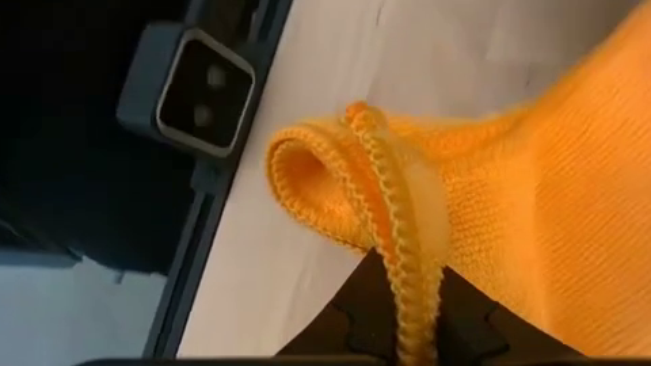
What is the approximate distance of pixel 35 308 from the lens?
150.1 centimetres

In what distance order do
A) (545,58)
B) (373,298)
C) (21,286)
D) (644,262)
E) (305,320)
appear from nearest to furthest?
(373,298)
(644,262)
(545,58)
(305,320)
(21,286)

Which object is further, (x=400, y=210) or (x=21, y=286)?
(x=21, y=286)

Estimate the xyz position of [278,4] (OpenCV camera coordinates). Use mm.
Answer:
(-23, -91, 229)

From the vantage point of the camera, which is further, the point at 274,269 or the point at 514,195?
the point at 274,269

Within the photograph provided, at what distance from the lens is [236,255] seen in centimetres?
21.0

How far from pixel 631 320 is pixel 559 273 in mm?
22

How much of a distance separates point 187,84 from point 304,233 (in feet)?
0.257

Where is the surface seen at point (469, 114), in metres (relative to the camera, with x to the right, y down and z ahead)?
(0.058, -0.027, 0.171)

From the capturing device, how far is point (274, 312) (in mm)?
194

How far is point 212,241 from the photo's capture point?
21.9 centimetres

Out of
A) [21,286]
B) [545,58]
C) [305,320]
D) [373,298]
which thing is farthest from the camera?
[21,286]

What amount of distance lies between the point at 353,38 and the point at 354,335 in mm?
167

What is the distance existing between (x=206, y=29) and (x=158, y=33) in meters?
0.021

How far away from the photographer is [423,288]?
8.0 cm

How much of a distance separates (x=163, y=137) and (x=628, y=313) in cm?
17.2

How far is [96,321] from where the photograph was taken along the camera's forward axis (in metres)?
1.356

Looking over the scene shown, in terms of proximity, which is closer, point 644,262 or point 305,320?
point 644,262

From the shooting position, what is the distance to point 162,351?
8.62 inches

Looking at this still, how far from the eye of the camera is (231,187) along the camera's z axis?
22.0 centimetres

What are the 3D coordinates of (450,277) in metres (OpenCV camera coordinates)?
(0.025, 0.019, 0.085)

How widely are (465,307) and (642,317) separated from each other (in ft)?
0.255

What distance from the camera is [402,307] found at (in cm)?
7.8
